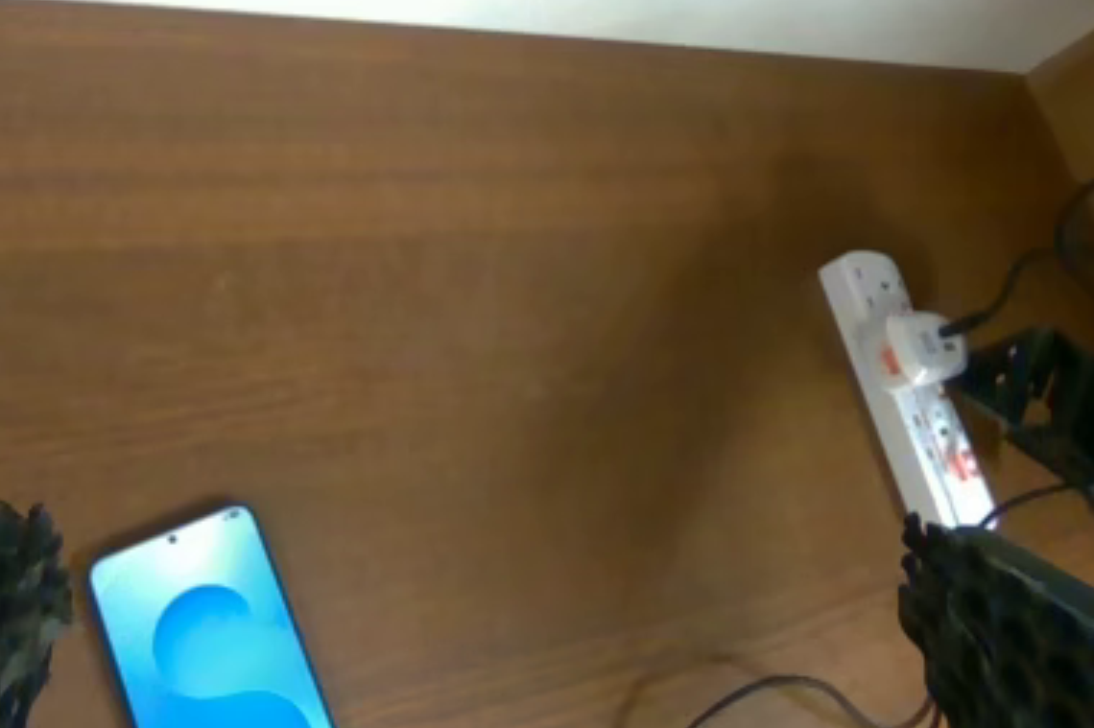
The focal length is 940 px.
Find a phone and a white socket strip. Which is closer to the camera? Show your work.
Phone: at (223, 694), depth ≈ 39.3 cm
White socket strip: at (939, 479), depth ≈ 62.1 cm
Depths: 39.3 < 62.1
Answer: phone
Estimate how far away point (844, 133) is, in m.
0.783
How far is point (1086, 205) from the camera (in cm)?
91.6
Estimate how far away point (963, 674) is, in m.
0.093
